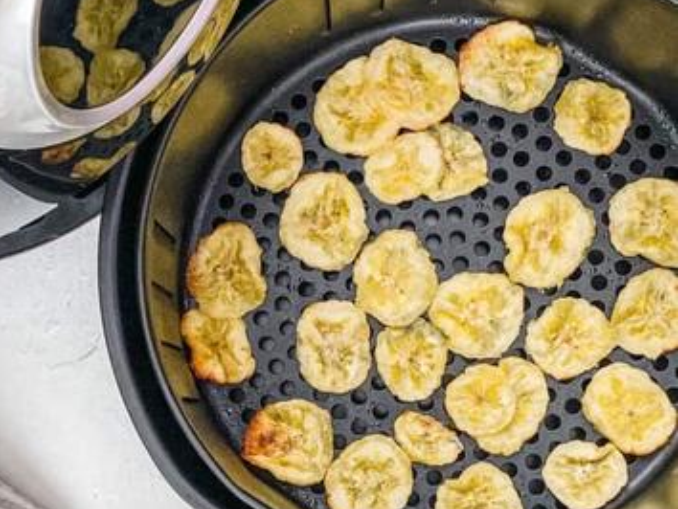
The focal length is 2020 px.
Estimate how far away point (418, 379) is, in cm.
63.6
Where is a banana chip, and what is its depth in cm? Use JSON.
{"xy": [508, 67], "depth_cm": 62.7}
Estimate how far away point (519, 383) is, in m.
0.633
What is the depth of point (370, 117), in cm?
63.5
